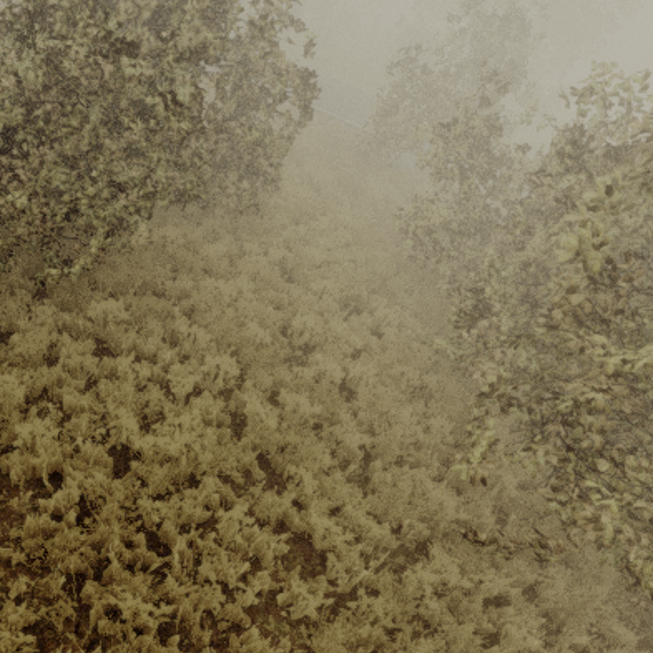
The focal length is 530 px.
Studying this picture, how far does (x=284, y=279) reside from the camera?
10.6 metres

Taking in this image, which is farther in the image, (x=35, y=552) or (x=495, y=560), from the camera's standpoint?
(x=495, y=560)

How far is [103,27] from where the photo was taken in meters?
6.33

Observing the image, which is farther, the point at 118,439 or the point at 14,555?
the point at 118,439

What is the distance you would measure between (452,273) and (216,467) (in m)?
7.21

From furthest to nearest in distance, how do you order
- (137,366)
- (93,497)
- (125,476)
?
(137,366) → (125,476) → (93,497)

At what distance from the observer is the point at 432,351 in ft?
33.9

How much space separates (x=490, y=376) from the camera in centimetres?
777

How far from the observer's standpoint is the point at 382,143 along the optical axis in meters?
18.7

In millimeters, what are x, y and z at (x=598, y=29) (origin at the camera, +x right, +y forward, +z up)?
(12631, 28741, 13872)

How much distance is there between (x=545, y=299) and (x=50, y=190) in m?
7.83

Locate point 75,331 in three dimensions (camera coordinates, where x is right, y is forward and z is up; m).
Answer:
(-3.76, 7.57, -0.08)

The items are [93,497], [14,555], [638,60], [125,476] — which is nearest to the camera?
[14,555]

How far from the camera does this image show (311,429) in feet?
24.5

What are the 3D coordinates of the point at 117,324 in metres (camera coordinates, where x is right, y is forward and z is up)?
(-3.30, 8.04, 0.02)

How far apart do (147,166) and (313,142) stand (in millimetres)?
10763

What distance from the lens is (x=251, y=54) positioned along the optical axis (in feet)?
27.4

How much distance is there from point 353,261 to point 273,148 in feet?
10.3

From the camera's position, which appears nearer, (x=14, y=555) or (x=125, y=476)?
(x=14, y=555)

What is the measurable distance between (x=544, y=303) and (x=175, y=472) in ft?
19.6

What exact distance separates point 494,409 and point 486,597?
12.9ft

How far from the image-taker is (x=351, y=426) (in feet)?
25.5
